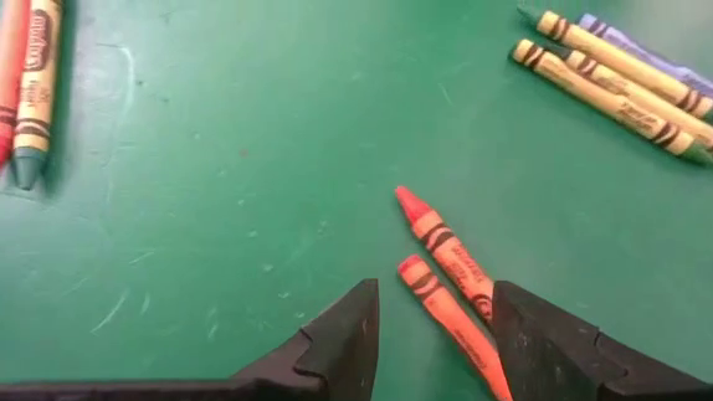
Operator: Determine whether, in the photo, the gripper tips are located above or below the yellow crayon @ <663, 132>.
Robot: The gripper tips appear below the yellow crayon @ <663, 132> in the photo.
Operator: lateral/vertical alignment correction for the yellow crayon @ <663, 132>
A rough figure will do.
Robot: Adjust 9 centimetres right and 4 centimetres up.
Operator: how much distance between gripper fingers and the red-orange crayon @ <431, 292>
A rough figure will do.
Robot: The gap is 2 centimetres.
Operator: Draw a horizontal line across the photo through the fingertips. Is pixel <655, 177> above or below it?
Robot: In the photo, pixel <655, 177> is above the fingertips.
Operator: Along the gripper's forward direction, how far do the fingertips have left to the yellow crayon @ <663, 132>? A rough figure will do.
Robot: Close to 6 centimetres.
